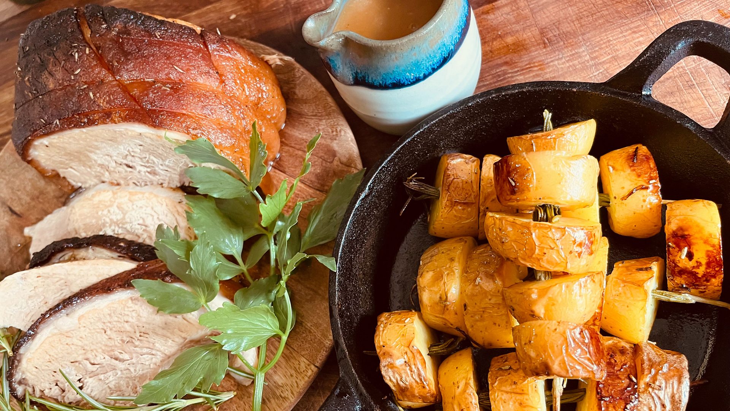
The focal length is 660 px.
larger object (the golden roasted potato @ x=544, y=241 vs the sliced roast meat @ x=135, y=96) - the sliced roast meat
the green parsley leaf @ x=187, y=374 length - 46 millimeters
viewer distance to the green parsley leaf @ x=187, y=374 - 289 millimeters
